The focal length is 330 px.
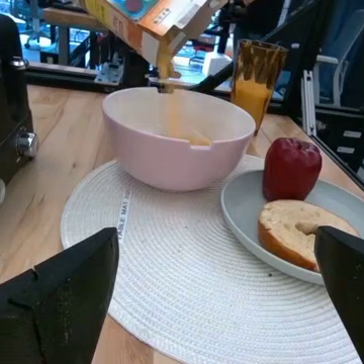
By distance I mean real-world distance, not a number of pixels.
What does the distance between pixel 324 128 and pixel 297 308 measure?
63.4 cm

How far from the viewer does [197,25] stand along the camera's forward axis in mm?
345

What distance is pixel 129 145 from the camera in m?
0.344

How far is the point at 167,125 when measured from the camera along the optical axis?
46.9cm

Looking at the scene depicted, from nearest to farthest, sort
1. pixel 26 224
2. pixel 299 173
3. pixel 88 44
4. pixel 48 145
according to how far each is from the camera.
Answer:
pixel 26 224, pixel 299 173, pixel 48 145, pixel 88 44

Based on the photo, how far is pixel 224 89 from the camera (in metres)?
0.782

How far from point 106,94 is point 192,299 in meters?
0.553

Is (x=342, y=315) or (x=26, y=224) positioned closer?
(x=342, y=315)

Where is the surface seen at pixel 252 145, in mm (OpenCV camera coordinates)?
(128, -67, 594)

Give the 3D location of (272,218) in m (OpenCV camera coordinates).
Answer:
(0.095, 0.039, 0.340)

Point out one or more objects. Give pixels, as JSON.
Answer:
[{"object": "bowl", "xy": [177, 136]}]

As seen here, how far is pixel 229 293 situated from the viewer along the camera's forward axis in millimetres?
282

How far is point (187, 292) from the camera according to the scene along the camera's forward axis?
277 mm

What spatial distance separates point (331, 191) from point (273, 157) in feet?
0.346

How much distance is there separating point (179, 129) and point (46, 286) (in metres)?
0.416

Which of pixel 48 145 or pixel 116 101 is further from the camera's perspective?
pixel 48 145

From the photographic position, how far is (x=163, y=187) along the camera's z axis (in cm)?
37.2

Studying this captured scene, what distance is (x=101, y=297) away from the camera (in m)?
0.090
